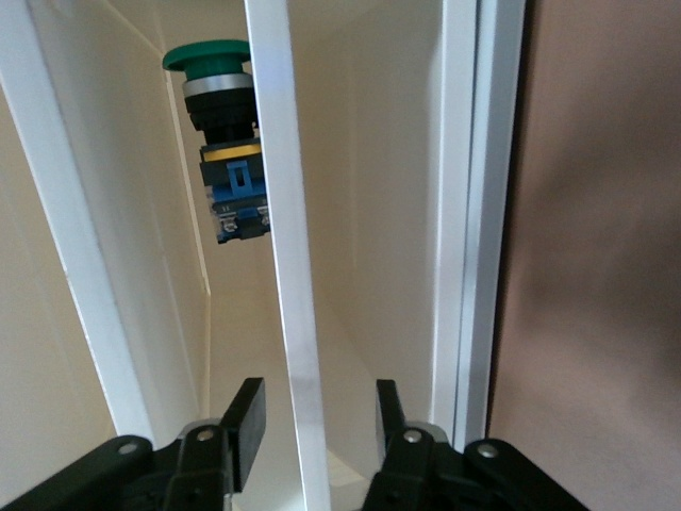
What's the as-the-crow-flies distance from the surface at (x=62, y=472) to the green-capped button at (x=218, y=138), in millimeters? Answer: 120 mm
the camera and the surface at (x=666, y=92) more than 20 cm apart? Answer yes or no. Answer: no
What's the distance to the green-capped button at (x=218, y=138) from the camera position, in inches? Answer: 6.4 in
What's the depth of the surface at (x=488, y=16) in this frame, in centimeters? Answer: 14.1 cm
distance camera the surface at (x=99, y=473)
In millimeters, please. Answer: 98 mm
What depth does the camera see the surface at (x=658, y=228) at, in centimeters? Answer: 11.0 cm
